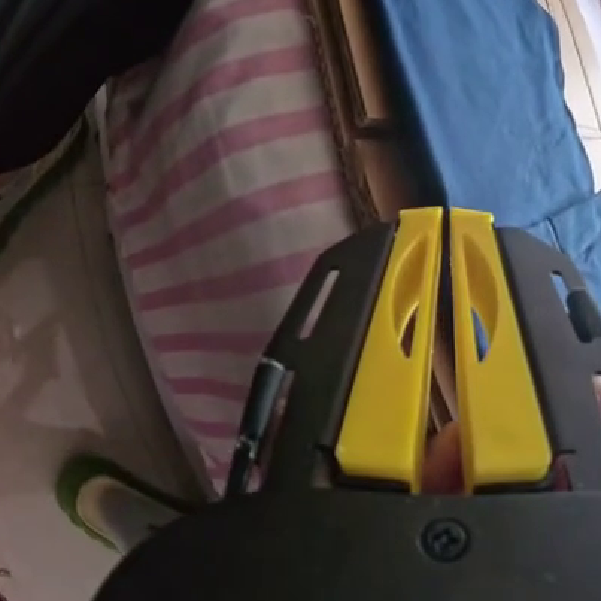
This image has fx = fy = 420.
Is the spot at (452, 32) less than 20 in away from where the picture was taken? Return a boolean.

true

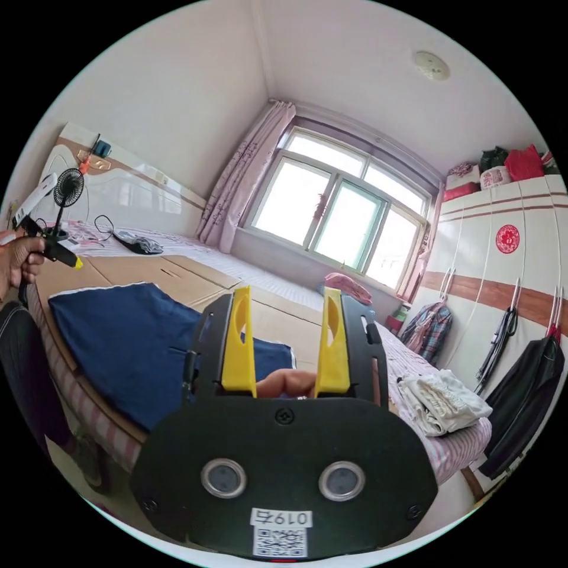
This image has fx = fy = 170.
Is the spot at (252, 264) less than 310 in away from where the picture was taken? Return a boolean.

true

